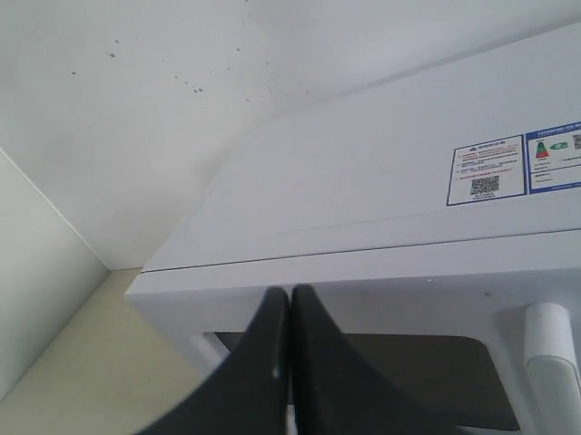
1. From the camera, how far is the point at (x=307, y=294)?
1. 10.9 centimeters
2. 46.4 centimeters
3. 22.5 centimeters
1. 10.9 centimeters
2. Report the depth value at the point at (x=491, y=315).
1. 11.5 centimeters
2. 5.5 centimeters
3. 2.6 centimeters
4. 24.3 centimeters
4. 24.3 centimeters
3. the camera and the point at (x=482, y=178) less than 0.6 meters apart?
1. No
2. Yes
2. Yes
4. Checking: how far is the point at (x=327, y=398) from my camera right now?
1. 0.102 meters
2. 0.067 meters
2. 0.067 meters
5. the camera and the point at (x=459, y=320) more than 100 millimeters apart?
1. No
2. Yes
2. Yes
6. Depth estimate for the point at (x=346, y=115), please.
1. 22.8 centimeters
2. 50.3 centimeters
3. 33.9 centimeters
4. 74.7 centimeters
2. 50.3 centimeters
